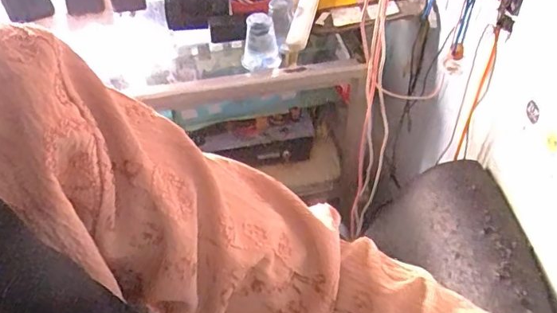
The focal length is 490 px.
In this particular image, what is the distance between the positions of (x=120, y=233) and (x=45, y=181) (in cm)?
5.6

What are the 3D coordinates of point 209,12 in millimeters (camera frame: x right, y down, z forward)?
(-140, -296, 990)

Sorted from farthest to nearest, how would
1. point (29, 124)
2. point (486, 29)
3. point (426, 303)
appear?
point (486, 29)
point (426, 303)
point (29, 124)

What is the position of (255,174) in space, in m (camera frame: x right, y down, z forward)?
(-0.016, 0.012, 0.345)

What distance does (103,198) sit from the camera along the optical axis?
0.740 ft

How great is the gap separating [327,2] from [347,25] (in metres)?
0.131

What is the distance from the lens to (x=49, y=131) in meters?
0.198

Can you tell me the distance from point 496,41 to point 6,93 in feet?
1.847

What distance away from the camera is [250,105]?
1.024 metres

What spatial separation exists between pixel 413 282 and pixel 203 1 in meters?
0.815

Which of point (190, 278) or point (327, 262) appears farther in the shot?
point (327, 262)

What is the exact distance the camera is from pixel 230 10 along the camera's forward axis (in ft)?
3.261

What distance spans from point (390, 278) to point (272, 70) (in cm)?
64.3

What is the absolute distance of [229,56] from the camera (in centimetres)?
111.3

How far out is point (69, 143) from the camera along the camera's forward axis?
20.5 centimetres

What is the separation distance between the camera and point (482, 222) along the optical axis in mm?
621

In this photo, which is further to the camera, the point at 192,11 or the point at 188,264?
the point at 192,11

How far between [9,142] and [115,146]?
0.044 metres

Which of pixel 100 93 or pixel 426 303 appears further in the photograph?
pixel 426 303

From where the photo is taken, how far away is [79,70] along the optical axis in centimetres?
22.2

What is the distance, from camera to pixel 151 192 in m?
0.237

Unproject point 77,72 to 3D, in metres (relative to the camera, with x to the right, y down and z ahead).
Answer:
(-0.091, -0.038, 0.222)

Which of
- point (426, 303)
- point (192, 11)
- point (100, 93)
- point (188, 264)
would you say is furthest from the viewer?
point (192, 11)
